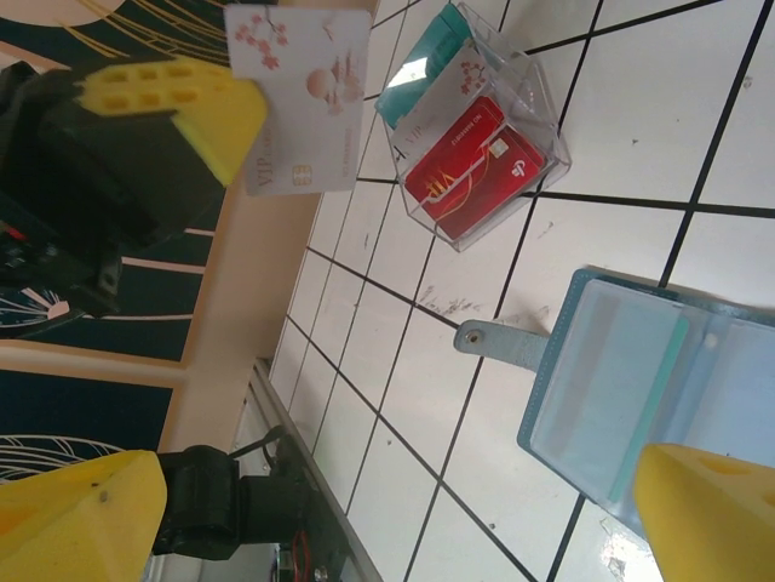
Based on the photo, which is farther from the gripper's fingertips: the teal card near (419, 79) or the red card near (471, 152)?

teal card

To get the red card near (471, 152) over to the white blossom card near (303, 97), would it have to go right or left in the image?

left

compared to the red card near (471, 152), is the white blossom card near (303, 97) closer to or farther from the camera?

closer

